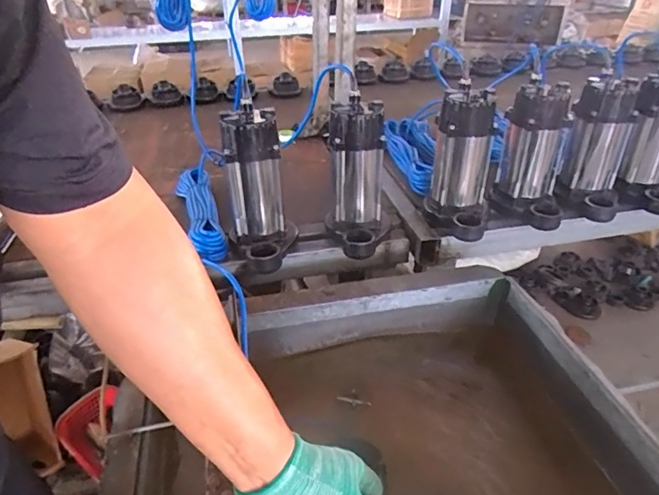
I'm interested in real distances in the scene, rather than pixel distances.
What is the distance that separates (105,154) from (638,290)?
1978 millimetres

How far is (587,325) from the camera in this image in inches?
67.63

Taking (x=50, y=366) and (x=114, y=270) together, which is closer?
(x=114, y=270)

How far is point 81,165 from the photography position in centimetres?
30.4

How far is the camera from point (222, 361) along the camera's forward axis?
0.376 metres

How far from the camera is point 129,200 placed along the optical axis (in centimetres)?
35.1

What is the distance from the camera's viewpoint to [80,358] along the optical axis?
5.272 feet

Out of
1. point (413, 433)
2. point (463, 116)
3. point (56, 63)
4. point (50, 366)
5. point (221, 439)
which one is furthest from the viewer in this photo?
point (50, 366)

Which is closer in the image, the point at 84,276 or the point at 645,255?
the point at 84,276

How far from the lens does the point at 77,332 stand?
5.344ft

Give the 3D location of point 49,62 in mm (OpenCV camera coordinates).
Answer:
(-160, -106, 266)

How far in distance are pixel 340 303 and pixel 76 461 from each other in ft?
3.060

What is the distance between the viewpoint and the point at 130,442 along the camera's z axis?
0.508 metres

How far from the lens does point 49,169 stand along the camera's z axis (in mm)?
289

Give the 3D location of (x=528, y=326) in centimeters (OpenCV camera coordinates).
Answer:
(30.0, 11.9, 70.0)

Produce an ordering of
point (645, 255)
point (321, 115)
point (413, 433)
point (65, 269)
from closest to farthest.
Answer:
point (65, 269) < point (413, 433) < point (321, 115) < point (645, 255)

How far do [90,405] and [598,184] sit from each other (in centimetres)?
142.4

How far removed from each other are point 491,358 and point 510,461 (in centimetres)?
15.3

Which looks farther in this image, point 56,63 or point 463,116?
point 463,116

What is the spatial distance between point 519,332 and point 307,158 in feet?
2.235

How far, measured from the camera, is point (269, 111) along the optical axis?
73.0 centimetres

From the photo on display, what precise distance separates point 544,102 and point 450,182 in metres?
0.200

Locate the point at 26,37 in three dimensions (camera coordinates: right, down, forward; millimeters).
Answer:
(-163, -113, 250)
